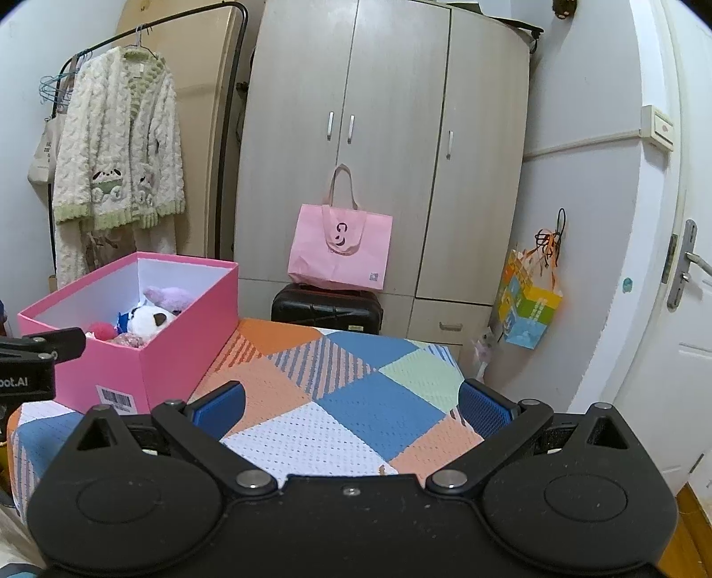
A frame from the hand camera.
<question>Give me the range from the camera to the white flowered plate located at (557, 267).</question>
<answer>White flowered plate not found</answer>
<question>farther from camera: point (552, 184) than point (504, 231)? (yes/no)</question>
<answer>No</answer>
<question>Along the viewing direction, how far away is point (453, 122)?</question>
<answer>~1034 millimetres</answer>
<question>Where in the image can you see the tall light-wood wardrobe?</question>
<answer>(387, 147)</answer>
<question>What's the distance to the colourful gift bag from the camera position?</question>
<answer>~844 millimetres</answer>
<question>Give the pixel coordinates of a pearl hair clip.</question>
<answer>No pearl hair clip visible</answer>
